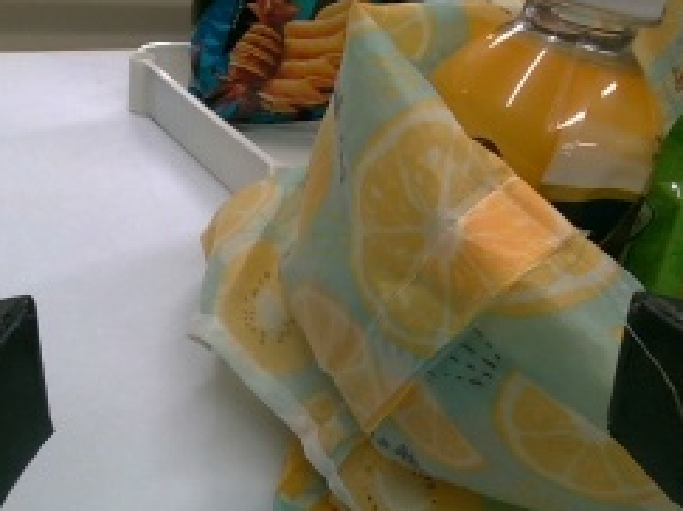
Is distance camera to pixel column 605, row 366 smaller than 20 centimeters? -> Yes
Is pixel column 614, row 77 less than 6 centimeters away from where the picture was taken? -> No
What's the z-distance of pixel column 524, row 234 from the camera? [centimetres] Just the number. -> 12.5
